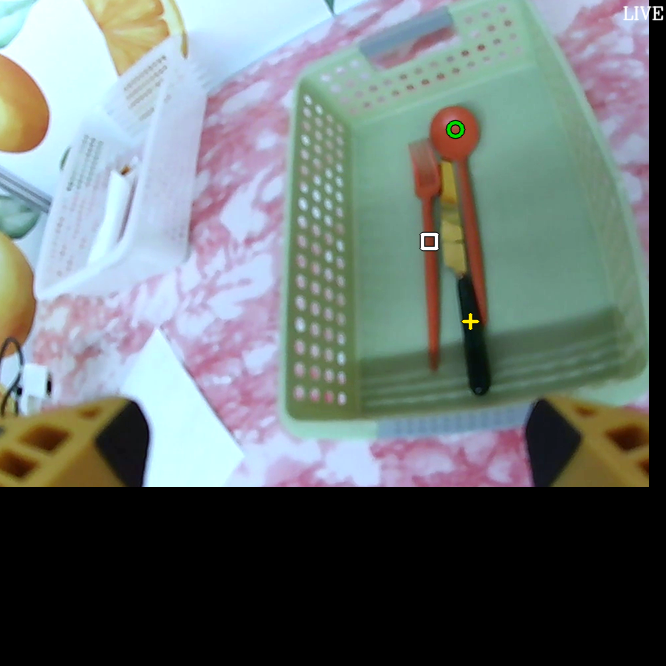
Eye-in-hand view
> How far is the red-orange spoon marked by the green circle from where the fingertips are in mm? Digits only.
289
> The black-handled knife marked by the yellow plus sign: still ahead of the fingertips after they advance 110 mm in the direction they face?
Yes.
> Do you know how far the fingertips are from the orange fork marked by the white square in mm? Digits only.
242
